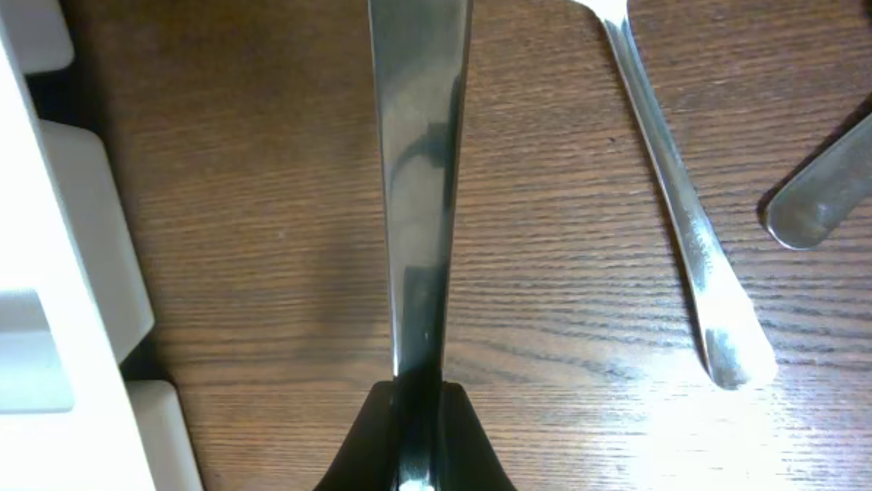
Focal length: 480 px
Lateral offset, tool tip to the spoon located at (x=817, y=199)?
right: 4.5 in

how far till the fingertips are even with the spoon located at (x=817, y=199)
2.2 in

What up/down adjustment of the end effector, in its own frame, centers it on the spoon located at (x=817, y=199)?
up: 0.9 in

